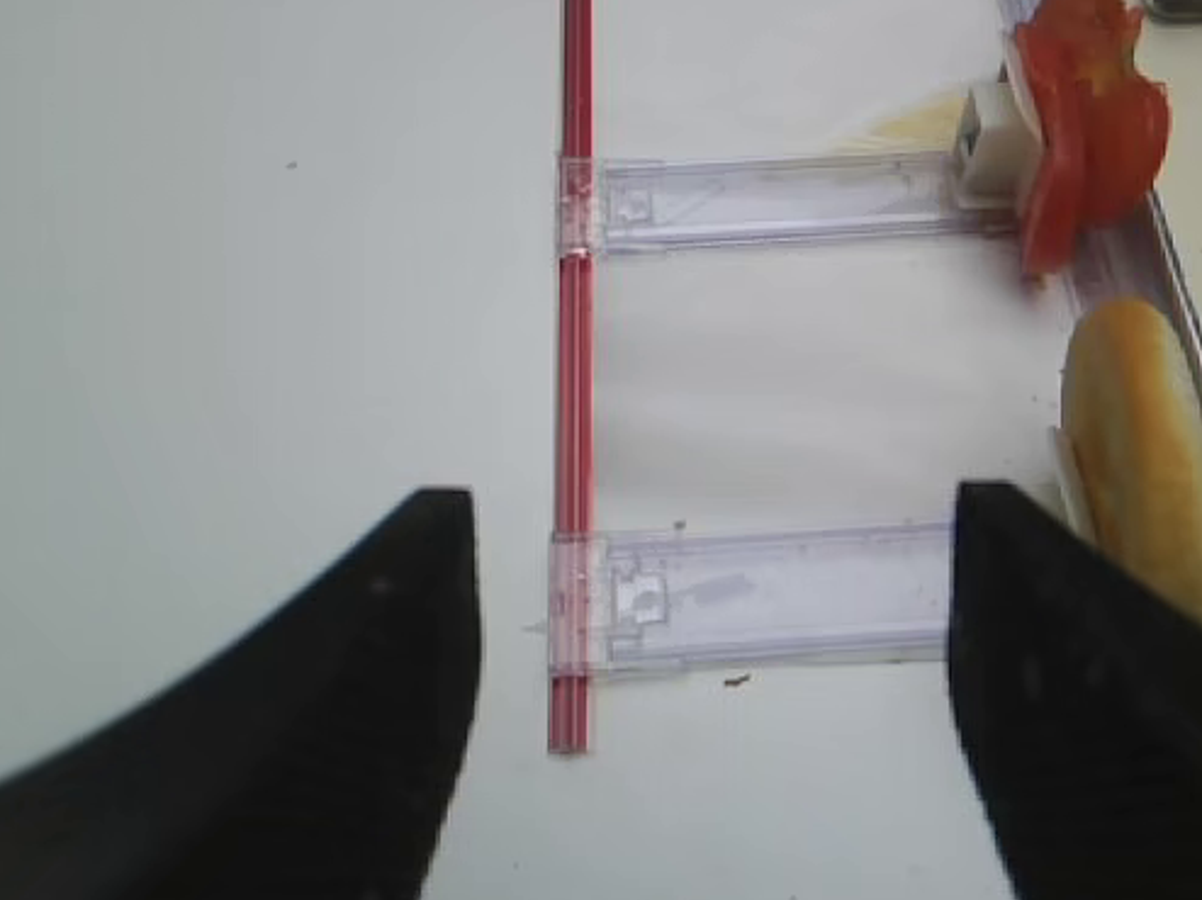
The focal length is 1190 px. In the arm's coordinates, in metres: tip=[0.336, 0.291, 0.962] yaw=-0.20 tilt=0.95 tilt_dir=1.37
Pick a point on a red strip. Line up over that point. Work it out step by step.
Red strip: at (573, 458)
Going straight down, the gripper lands at: (705, 864)
Offset right in the picture ≈ -0.040 m
Offset up in the picture ≈ 0.109 m
Picture right, in the arm's axes = (cos(yaw), sin(yaw)) = (cos(-0.20), sin(-0.20)) = (0.980, -0.199)
Picture up, in the arm's axes = (-sin(yaw), cos(yaw)) = (0.199, 0.980)
Move = offset right × picture right + offset up × picture up = -0.040 × (0.980, -0.199) + 0.109 × (0.199, 0.980) = (-0.018, 0.115) m
Target = tip + move = (0.336, 0.291) + (-0.018, 0.115) = (0.318, 0.406) m
Length of the move = √((-0.018)² + 0.115²) = 0.116 m
Lined up before moving (within 0.02 m)? 0.116 ≥ 0.02, so no
